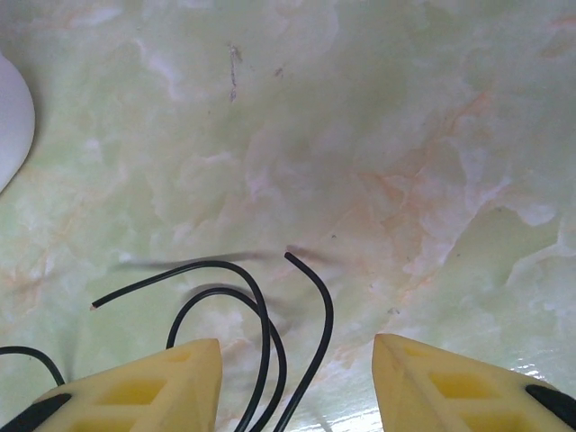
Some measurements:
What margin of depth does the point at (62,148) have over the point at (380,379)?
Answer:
104 millimeters
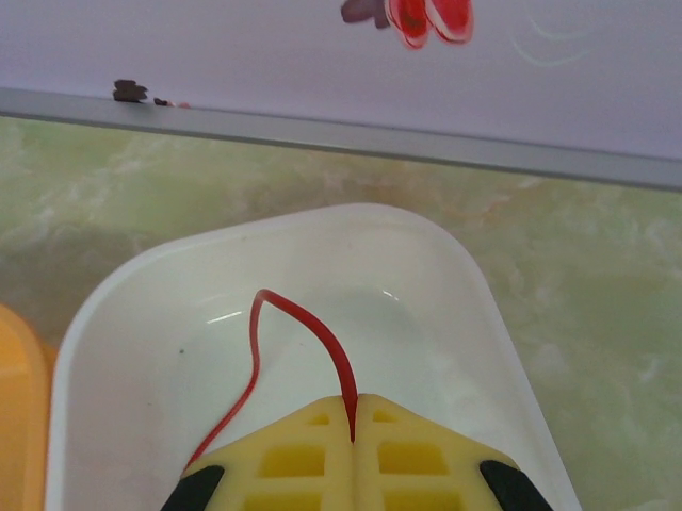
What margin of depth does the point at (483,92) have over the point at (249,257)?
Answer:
75 millimeters
